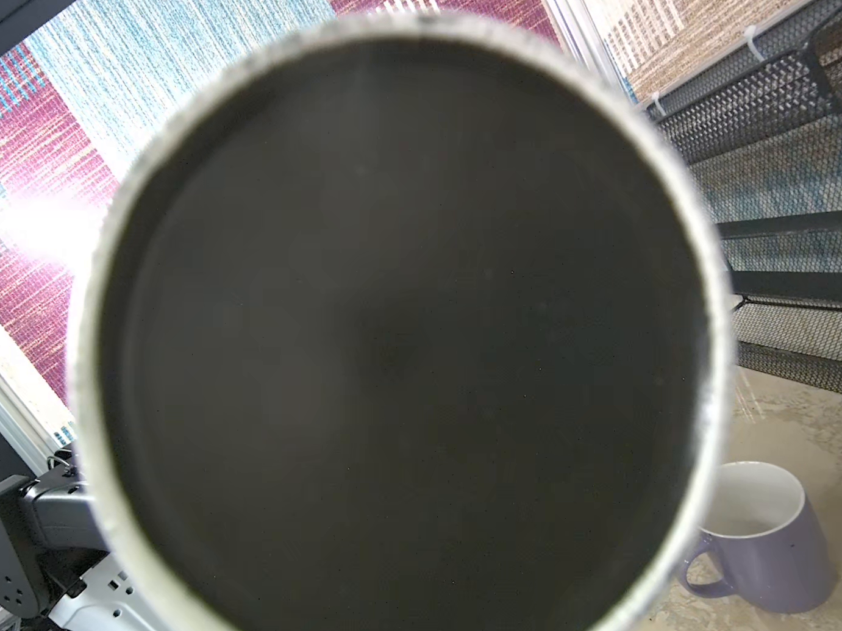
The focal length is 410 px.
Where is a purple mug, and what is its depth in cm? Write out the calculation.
Position in the image: (770, 552)
Endpoints: (746, 599), (797, 478)
Apparent size = √((797 - 746)² + (599 - 478)²) = 131 px
True size ≈ 10.7 cm
Depth = focal length · true size / apparent size = 410 · 10.7 / 131 = 33.5 cm
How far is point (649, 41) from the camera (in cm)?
52.7
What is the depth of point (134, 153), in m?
0.607
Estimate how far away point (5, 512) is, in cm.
33.8
